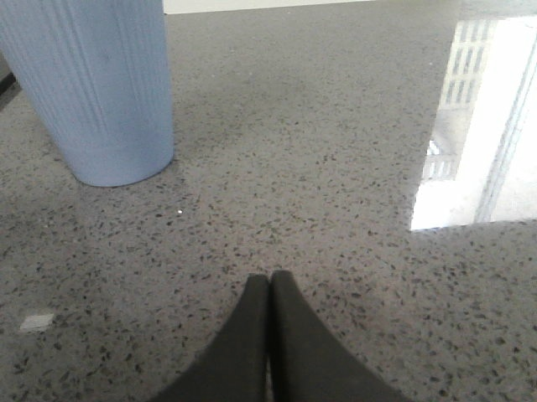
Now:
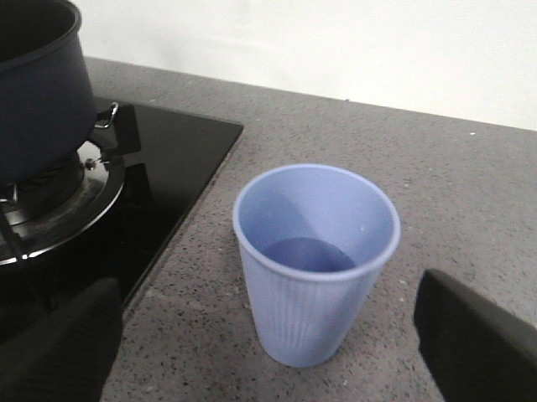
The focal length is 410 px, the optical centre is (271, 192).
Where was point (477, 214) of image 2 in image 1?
[301, 54]
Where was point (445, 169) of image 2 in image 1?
[267, 36]
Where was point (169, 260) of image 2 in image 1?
out of view
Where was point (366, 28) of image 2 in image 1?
out of view
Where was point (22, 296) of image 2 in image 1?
out of view
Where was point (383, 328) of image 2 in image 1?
[219, 138]
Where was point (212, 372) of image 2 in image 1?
[15, 215]
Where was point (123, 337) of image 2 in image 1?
out of view
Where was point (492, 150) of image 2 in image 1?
[307, 17]
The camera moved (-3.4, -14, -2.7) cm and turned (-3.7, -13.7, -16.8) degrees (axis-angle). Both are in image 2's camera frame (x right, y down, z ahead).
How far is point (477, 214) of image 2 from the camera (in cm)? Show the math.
Match in image 1: (301, 54)
Lens distortion: small
Corrected for the turn = (301, 54) rotated by (3.7, 13.7, 16.8) degrees = (451, 46)
Shift in y = 46 - 214 = -168 px
Pixels from centre = 46 - 192 = -146 px
Depth = (focal length * move down - pixels from centre * move ahead) / shift = (410 * (-14) - (-146) * (-2.7)) / (-168) = (-5740 - 394.2) / (-168) = -6134.2 / (-168) = 36.5 cm
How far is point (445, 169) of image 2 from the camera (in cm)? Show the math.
Match in image 1: (267, 36)
Lens distortion: small
Corrected for the turn = (267, 36) rotated by (3.7, 13.7, 16.8) degrees = (420, 19)
Shift in y = 19 - 169 = -150 px
Pixels from centre = 19 - 192 = -173 px
Depth = (focal length * move down - pixels from centre * move ahead) / shift = (410 * (-14) - (-173) * (-2.7)) / (-150) = (-5740 - 467.1) / (-150) = -6207.1 / (-150) = 41.4 cm
